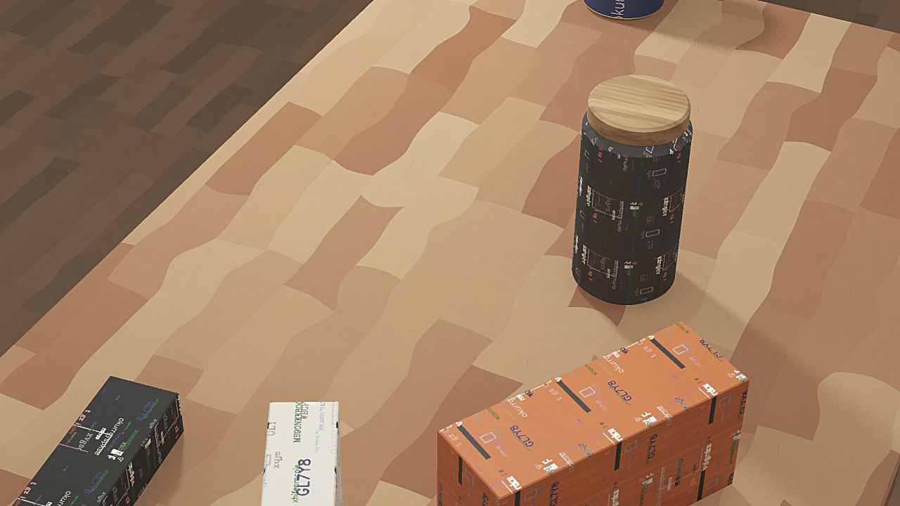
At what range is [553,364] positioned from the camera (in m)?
1.119

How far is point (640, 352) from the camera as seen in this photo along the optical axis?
3.264ft

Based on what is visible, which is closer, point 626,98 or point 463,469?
point 463,469

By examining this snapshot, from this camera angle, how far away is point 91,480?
3.227 ft

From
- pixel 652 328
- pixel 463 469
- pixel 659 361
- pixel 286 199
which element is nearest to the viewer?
pixel 463 469

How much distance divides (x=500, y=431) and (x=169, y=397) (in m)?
0.229

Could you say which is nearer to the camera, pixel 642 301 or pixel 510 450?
pixel 510 450

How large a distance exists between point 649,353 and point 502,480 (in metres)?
0.140

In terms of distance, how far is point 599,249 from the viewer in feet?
3.737

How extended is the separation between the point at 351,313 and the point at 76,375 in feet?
0.634

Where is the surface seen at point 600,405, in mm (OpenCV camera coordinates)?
(88, 89, 958)

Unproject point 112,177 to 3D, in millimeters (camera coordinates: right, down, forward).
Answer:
(-579, -130, 2824)

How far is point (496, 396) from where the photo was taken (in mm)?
1094

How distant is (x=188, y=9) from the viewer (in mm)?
3269

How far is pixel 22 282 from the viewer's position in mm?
2602

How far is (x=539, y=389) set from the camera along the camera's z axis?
96.9 centimetres

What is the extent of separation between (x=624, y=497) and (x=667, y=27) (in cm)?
61.2

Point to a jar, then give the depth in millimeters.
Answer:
(631,189), 1098 millimeters
